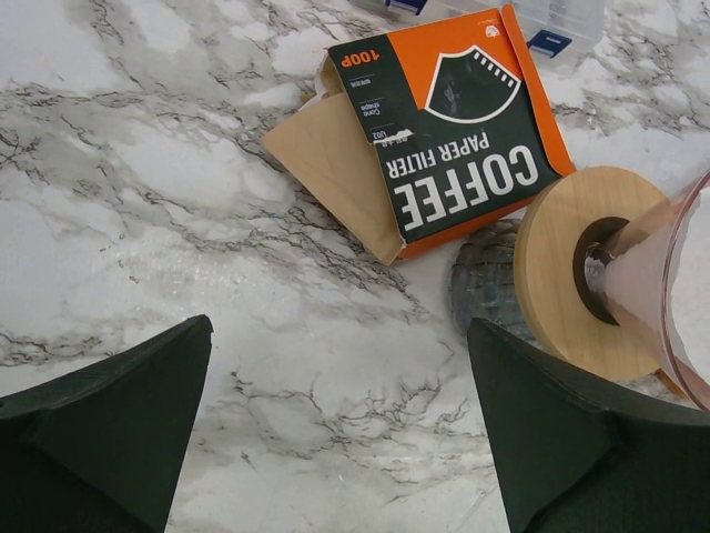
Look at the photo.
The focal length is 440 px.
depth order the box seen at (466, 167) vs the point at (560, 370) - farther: The box seen at (466, 167).
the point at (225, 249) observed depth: 29 cm.
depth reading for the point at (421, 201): 27 cm.
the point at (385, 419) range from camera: 31 cm.
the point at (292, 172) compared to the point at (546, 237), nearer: The point at (546, 237).
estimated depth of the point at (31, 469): 7 cm.
